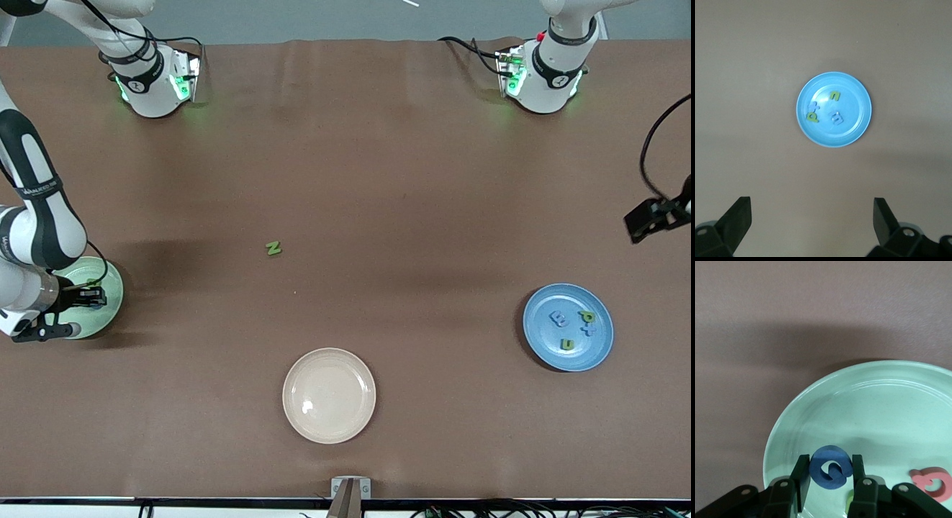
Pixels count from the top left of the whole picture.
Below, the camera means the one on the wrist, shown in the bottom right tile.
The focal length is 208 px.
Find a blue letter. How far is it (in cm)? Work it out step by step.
Pixel: (830, 469)
Opposite edges: (817, 484), (843, 450)
Size in the image = √((843 − 817)² + (484 − 450)²) = 43 px
True size ≈ 3.1 cm
Depth = focal length × true size ÷ size in the image = 208 × 3.1 ÷ 43 = 15.0 cm
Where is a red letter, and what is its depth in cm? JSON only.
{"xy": [932, 484], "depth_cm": 17.4}
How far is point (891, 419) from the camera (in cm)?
16.9
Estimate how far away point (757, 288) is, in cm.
15.4
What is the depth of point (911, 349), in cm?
15.6
